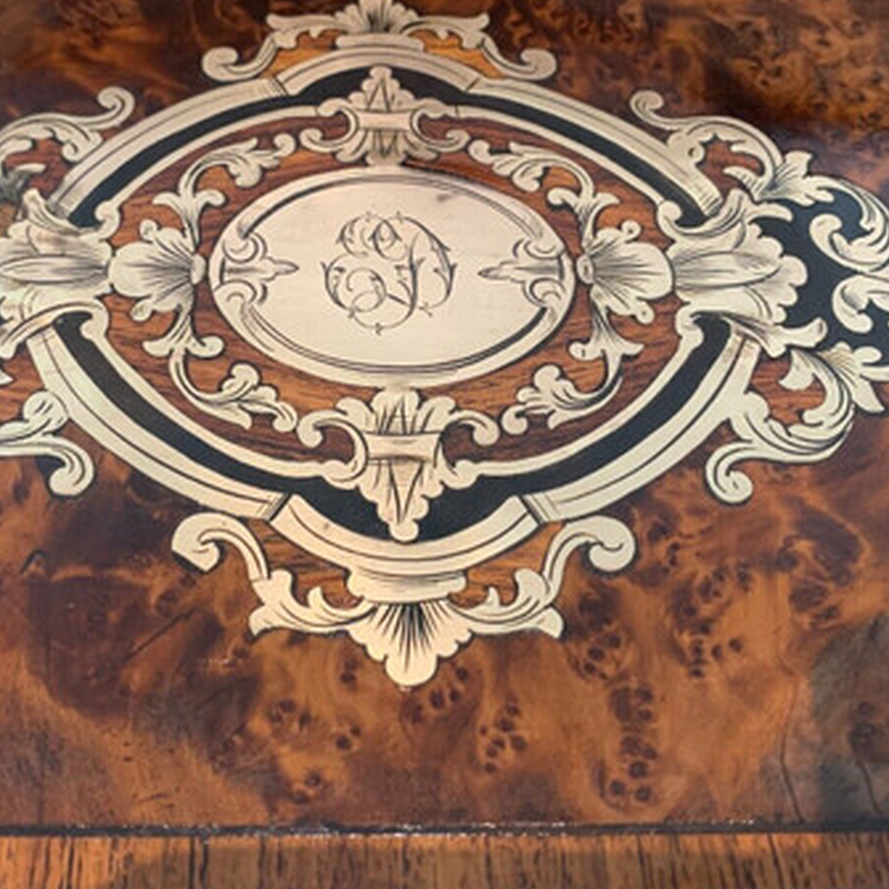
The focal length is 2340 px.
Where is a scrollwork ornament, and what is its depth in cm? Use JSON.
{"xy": [392, 308], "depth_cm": 31.2}
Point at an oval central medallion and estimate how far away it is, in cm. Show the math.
Location: (390, 276)
Edge pixels: (210, 271), (572, 284)
Size in the image = sqrt((572 - 210)^2 + (284 - 271)^2) = 362 px
True size: about 4.9 cm
Distance from the camera = focal length * true size / size in the image = 2340 * 4.9 / 362 = 31.7 cm
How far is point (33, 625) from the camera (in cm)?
28.4
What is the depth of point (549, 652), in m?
0.284
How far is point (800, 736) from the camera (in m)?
0.279
